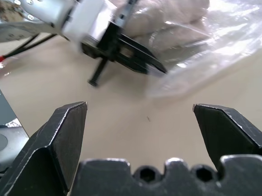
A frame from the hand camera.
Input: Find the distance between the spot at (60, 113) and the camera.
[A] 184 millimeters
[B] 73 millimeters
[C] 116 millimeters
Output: B
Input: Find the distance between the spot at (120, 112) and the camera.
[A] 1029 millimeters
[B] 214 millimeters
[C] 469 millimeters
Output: B
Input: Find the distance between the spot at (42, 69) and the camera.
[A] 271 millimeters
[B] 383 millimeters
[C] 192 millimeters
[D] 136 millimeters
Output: A
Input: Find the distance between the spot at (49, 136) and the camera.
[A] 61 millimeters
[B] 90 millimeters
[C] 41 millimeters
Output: A
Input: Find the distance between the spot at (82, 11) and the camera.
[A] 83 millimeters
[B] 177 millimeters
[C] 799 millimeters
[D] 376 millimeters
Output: B
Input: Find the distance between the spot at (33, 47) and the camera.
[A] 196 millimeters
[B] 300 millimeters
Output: B
